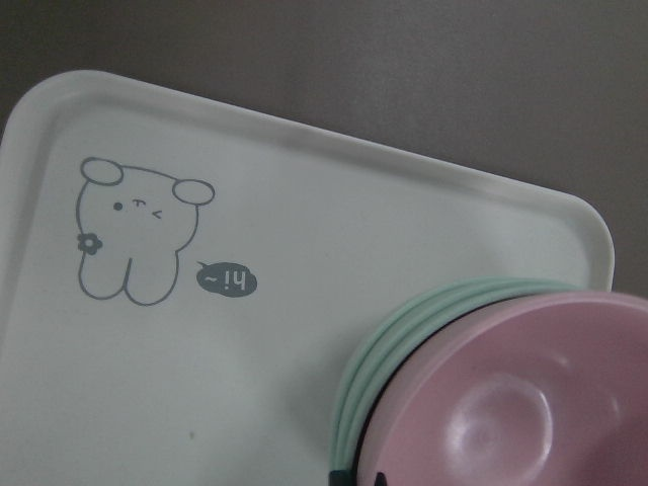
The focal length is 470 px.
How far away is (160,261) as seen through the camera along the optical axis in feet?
0.719

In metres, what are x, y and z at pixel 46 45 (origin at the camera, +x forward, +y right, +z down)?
(0.214, -0.127, -0.092)

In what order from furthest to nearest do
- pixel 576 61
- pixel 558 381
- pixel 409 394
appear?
1. pixel 576 61
2. pixel 558 381
3. pixel 409 394

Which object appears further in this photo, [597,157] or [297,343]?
[597,157]

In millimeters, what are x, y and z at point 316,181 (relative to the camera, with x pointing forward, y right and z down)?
(237, -4, -32)

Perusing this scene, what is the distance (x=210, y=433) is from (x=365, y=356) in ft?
0.267

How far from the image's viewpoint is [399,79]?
0.250 m

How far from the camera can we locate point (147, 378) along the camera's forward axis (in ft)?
0.707

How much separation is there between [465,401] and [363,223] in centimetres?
9.6

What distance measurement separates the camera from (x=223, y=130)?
8.96 inches

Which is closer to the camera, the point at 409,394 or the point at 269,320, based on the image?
the point at 409,394

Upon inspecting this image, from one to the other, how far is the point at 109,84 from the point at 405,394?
18.5cm

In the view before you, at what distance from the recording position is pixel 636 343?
18.4cm

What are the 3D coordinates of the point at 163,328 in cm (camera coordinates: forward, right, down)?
(21.8, -7.4, 3.9)

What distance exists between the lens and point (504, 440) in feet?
0.690

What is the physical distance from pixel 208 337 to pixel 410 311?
0.099m

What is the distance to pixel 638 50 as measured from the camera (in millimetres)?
284

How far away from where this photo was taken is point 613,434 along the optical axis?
0.660 ft

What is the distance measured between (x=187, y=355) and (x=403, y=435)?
0.103 meters

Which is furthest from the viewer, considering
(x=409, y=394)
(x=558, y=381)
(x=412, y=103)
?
(x=412, y=103)

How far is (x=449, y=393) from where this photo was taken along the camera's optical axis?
0.203m

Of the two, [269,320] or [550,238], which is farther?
[550,238]

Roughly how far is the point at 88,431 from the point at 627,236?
306 mm
